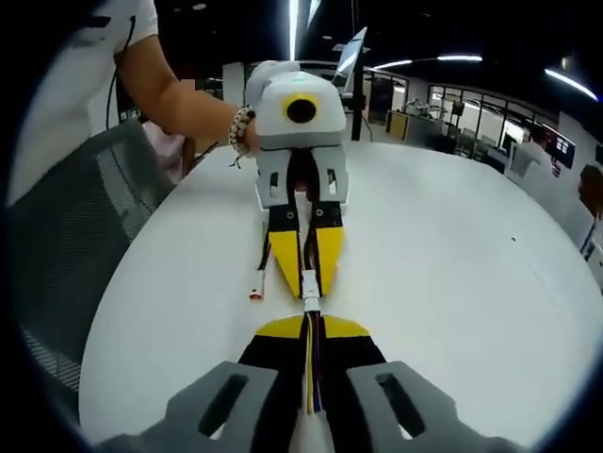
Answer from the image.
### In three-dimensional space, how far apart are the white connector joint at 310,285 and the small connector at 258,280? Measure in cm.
about 4.7 centimetres

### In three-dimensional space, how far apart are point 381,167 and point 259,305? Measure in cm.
about 36.5 centimetres

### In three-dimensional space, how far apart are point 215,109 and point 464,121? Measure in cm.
about 593.2 centimetres

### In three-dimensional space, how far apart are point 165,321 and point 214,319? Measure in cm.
about 4.7 centimetres

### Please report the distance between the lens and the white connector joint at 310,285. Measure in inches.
about 5.5 inches

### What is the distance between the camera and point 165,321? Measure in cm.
about 11.9 centimetres

